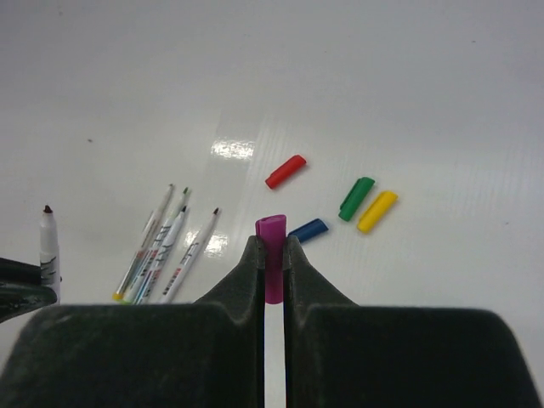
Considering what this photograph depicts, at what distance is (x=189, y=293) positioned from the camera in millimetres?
319

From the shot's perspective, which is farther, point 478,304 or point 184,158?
point 184,158

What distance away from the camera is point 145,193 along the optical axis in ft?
1.18

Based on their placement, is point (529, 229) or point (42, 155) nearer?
point (529, 229)

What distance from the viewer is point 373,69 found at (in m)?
0.32

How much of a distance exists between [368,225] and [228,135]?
0.17m

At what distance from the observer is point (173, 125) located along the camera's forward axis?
36.8 cm

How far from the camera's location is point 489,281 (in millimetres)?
251

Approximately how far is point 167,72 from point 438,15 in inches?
11.46

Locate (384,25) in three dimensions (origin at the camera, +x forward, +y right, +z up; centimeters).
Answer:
(32.1, 10.4, 17.7)

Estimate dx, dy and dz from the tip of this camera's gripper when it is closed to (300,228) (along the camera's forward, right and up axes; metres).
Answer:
(0.148, 0.021, -0.002)

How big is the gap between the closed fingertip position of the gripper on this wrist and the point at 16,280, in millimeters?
170

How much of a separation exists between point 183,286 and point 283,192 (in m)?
0.13

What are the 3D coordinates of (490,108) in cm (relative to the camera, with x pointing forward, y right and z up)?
(27.7, 17.9, 8.4)

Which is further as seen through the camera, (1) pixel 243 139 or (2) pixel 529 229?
(1) pixel 243 139

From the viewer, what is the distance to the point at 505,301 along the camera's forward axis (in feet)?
0.80

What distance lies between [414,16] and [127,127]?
1.072ft

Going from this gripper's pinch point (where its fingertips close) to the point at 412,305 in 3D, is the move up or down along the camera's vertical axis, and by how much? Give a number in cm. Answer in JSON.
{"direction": "down", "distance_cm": 6.1}

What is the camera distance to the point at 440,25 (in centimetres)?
30.5

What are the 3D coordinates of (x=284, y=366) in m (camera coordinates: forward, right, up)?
(0.280, 0.006, -0.134)

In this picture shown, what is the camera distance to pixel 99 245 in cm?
36.2

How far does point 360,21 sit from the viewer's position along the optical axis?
12.98 inches

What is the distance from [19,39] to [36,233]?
0.30 m

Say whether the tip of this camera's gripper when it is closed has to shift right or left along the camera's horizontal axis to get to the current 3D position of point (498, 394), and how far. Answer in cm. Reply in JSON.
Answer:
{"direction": "right", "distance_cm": 2.1}

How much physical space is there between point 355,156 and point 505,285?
15.5cm

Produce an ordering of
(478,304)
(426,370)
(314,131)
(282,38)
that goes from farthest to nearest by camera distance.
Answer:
(282,38) > (314,131) > (478,304) > (426,370)

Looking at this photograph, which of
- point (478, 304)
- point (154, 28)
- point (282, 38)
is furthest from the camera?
point (154, 28)
